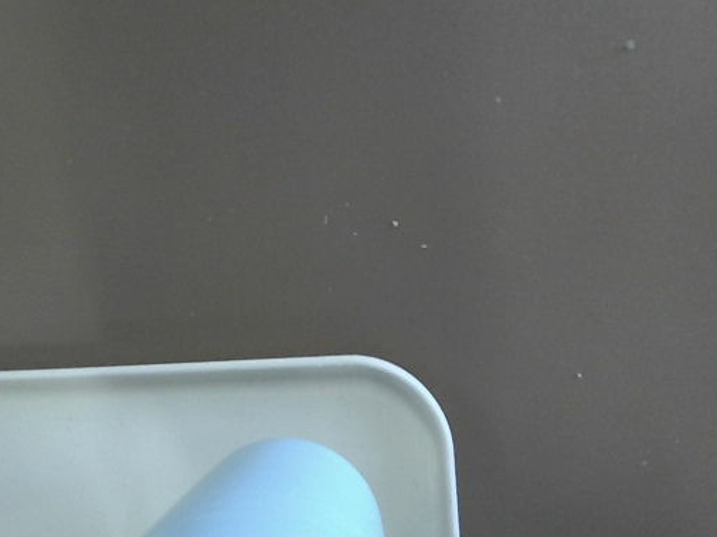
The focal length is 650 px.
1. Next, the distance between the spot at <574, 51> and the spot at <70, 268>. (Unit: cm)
19.6 cm
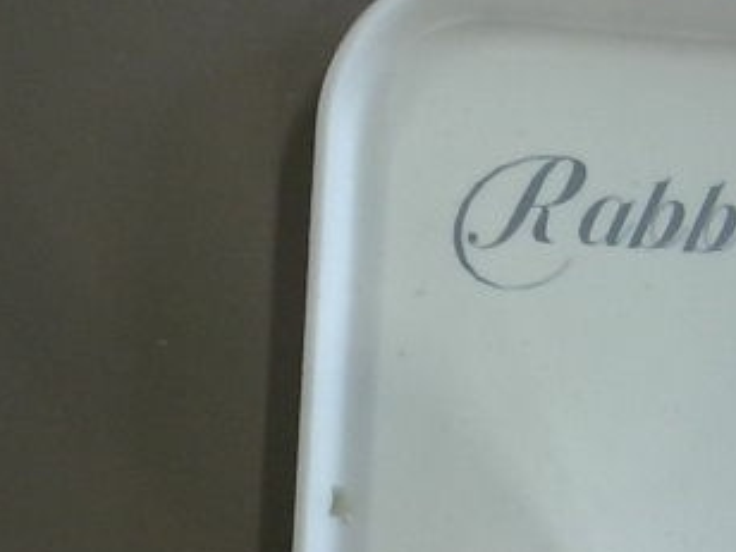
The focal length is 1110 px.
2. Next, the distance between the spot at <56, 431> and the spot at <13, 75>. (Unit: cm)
7.0 cm
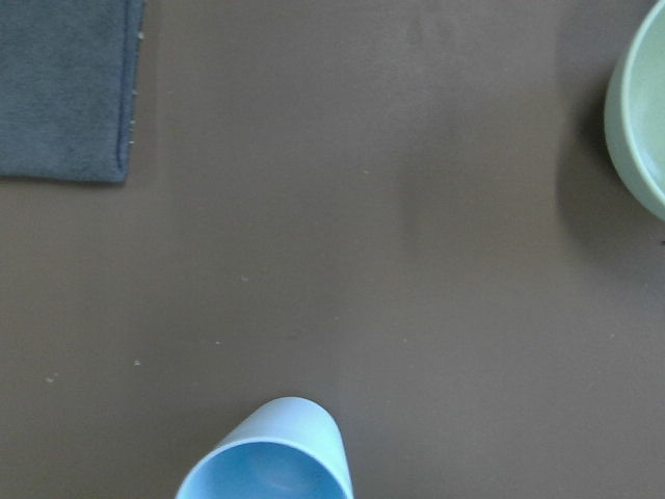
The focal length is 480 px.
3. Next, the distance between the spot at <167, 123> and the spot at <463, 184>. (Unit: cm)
17.3 cm
